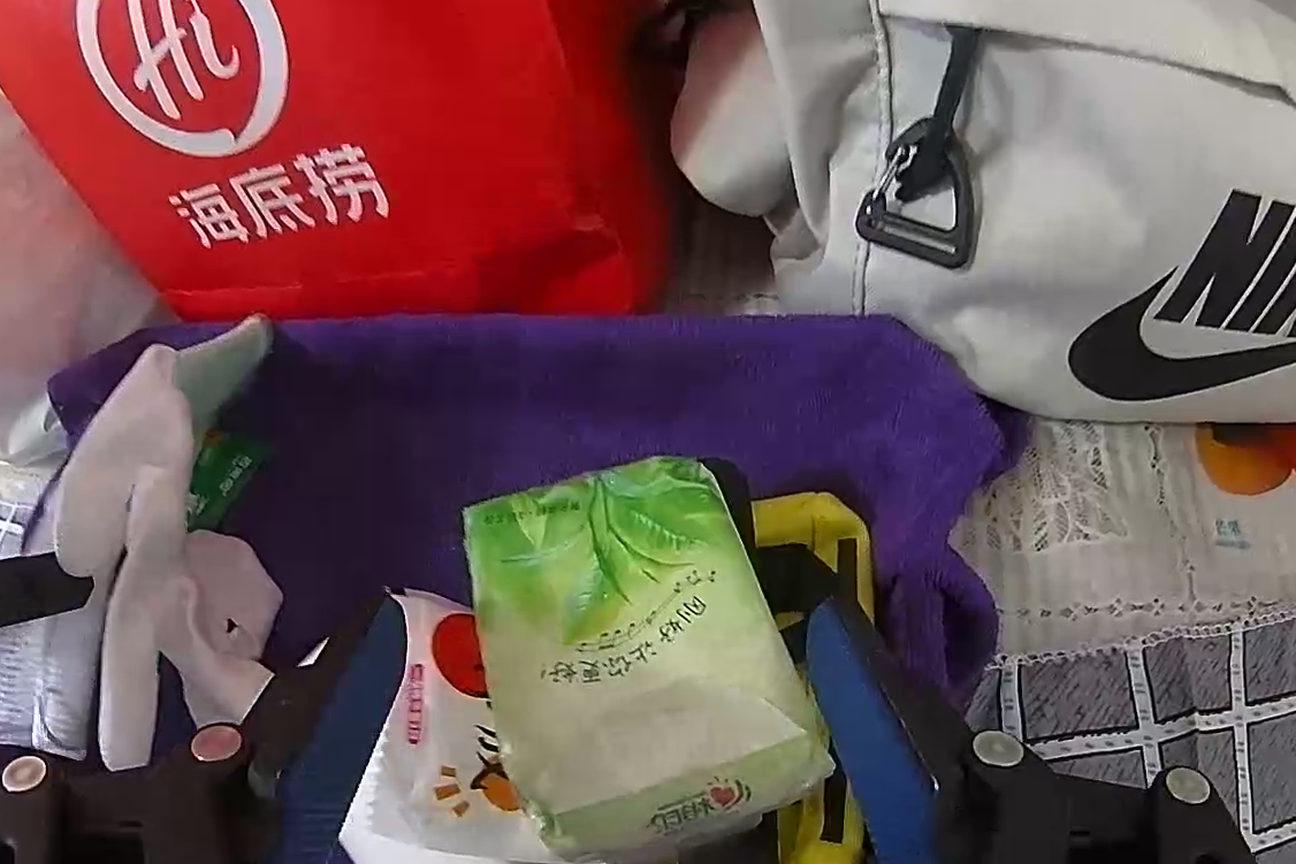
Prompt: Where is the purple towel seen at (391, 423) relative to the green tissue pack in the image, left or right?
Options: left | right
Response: left

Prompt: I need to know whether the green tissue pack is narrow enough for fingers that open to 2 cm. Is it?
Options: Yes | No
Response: No

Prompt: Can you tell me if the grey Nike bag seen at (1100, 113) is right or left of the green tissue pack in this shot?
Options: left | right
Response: right

